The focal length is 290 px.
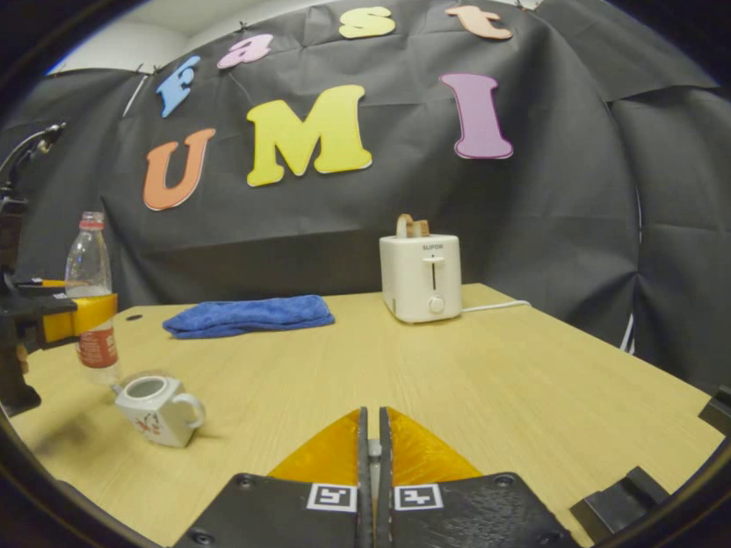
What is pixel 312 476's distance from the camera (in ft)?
0.24

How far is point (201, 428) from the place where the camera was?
198 mm

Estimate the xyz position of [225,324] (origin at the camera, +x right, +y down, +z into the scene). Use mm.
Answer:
(-267, 106, 481)

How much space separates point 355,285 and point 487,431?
0.57 meters

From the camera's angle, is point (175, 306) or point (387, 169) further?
point (175, 306)

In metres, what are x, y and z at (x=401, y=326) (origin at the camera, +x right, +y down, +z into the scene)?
(0.061, 0.103, 0.477)

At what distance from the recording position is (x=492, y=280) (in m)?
0.68

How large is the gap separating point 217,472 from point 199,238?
0.75m

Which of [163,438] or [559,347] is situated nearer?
[163,438]

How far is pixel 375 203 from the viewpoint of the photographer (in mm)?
668

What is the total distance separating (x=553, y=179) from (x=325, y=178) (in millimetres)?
587

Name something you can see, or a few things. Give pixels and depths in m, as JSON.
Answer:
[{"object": "toaster", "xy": [422, 276], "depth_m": 0.460}, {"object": "blue cloth", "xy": [249, 315], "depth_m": 0.503}, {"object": "teapot", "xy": [159, 410], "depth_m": 0.149}]

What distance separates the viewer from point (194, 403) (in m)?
0.18

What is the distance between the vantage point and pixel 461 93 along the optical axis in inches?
22.05

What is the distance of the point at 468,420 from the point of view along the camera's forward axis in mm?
204

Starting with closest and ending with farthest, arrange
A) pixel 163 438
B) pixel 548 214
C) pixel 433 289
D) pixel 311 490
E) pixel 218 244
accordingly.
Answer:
pixel 311 490
pixel 163 438
pixel 433 289
pixel 548 214
pixel 218 244

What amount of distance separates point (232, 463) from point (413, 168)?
70.0 cm

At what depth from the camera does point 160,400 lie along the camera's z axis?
15.8 centimetres
